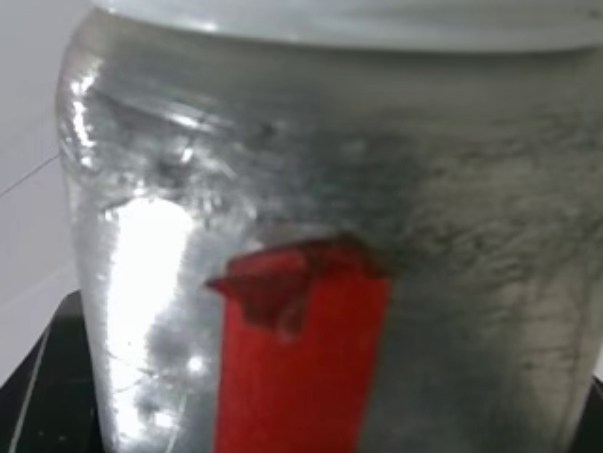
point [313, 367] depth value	5.5 centimeters
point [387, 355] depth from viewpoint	5.5 centimeters
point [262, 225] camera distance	5.4 centimeters
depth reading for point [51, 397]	6.6 centimeters
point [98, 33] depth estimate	5.9 centimeters
